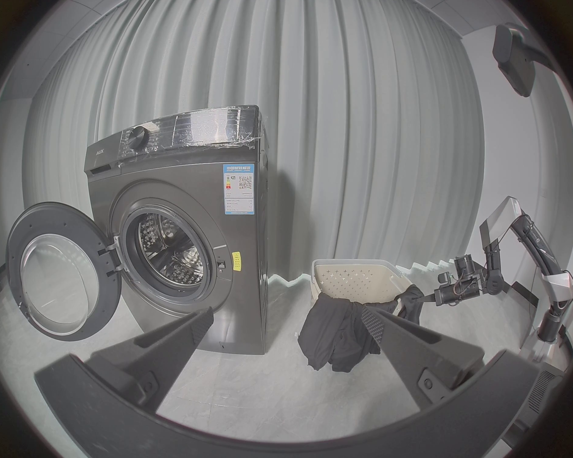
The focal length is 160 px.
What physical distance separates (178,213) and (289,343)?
2.280 feet

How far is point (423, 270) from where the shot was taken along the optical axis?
3.847 feet

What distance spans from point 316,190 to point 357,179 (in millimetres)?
266

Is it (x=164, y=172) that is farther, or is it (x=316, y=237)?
(x=316, y=237)

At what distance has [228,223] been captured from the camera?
35.6 centimetres

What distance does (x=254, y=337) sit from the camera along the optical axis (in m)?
0.500

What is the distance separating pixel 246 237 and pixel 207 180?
0.158 m

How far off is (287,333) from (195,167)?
77.5 cm

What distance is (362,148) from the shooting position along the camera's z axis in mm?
832

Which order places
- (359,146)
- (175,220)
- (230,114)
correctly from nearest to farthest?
1. (230,114)
2. (175,220)
3. (359,146)

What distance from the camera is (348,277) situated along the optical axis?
703 mm

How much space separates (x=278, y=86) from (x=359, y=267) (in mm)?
1081

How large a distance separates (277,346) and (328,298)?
1.282ft

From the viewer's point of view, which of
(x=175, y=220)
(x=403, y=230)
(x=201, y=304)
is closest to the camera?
(x=175, y=220)

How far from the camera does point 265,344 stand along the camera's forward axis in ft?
1.786

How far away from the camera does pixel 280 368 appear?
20.05 inches

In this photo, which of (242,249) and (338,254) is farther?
(338,254)

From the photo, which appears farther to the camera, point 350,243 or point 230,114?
point 350,243

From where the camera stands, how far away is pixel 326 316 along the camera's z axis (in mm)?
451

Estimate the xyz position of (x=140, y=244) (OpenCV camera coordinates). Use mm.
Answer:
(-530, 54, 443)

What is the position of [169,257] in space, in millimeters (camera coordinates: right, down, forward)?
(-586, 142, 674)

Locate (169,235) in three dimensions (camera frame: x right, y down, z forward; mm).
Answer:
(-588, 32, 683)

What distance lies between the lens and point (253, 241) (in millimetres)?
375
